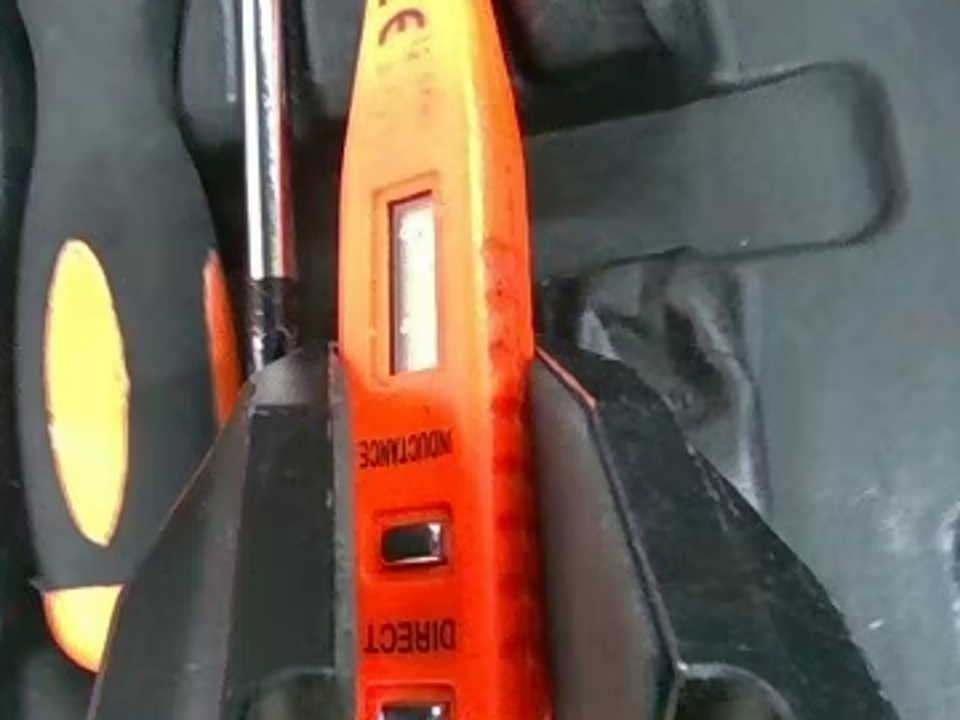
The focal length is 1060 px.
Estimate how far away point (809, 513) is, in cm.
10.1
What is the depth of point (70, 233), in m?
0.11
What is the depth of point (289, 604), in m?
0.07
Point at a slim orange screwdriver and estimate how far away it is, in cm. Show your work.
Location: (422, 209)
Endpoints: (341, 258), (528, 251)
Span in the image = √((528 - 341)² + (258 - 251)²) = 187 px
Real span ≈ 1.8 cm
Distance from the camera = focal length × real span / span in the image = 1060 × 1.8 / 187 = 10.2 cm
